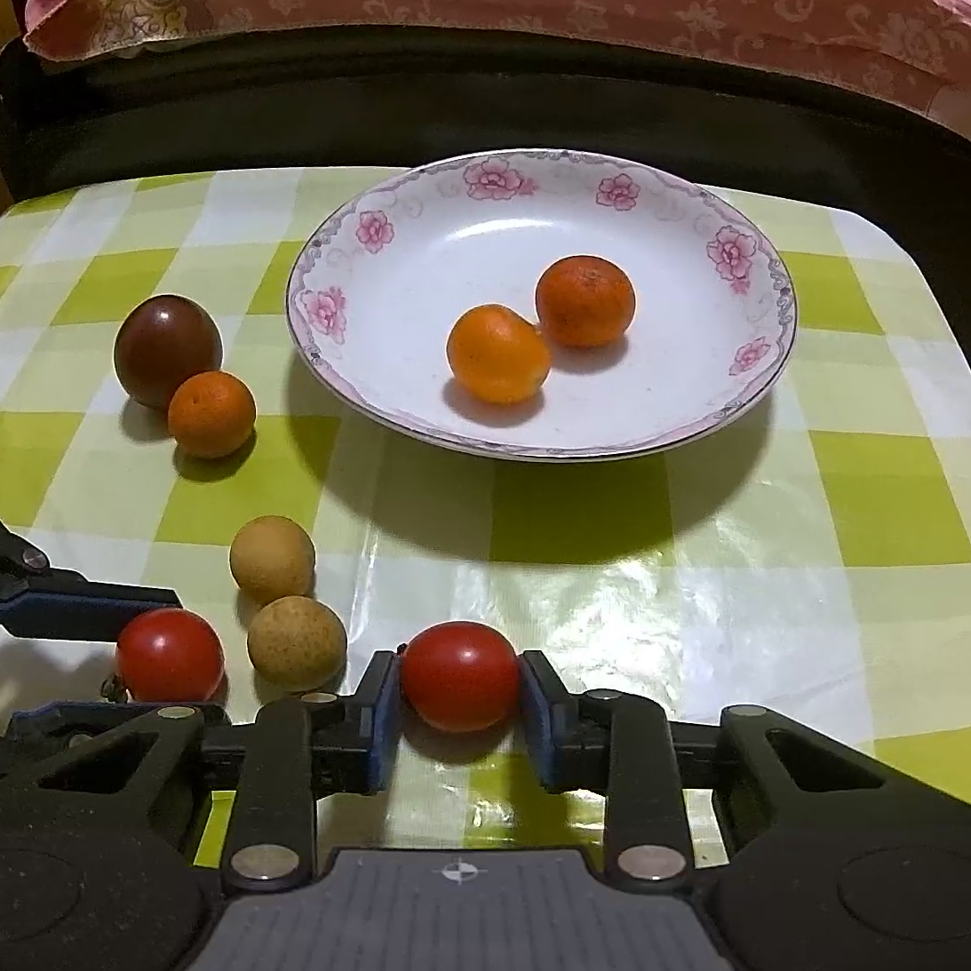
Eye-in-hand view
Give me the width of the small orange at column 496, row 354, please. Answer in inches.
Approx. 1.3 in

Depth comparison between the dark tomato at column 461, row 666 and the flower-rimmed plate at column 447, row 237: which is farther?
The flower-rimmed plate

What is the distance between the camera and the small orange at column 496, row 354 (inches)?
Approx. 8.0 in

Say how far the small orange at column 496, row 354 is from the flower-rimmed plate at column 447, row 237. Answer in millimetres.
Approx. 97 mm

